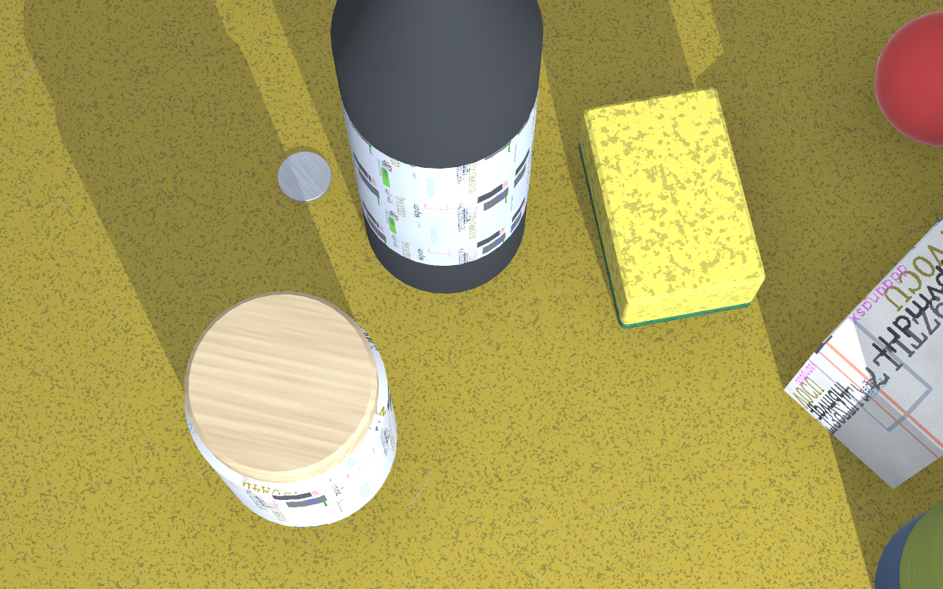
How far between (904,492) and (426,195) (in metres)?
0.262

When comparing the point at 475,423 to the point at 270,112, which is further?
the point at 270,112

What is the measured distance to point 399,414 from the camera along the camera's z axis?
67.7 cm

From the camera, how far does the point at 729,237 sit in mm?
661

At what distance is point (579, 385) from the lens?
2.236 feet

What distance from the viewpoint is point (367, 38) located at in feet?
1.648

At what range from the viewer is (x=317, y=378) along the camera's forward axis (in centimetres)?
57.3

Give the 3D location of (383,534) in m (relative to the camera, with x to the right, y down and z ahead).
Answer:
(-0.039, 0.107, 0.660)

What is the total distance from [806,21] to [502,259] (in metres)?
0.202

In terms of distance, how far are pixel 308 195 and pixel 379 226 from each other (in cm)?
7.7

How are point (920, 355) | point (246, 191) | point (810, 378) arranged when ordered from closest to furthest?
point (920, 355) < point (810, 378) < point (246, 191)

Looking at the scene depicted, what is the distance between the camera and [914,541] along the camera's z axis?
0.604 meters

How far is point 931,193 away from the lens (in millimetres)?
711

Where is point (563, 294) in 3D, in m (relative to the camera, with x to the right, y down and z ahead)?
(0.043, 0.000, 0.695)

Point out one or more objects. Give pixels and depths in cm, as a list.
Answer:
- coin (304,177): 71.1 cm
- sponge (670,207): 66.6 cm

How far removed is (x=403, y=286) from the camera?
2.284ft

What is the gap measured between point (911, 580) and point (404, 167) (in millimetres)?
263

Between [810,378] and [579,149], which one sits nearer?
[810,378]
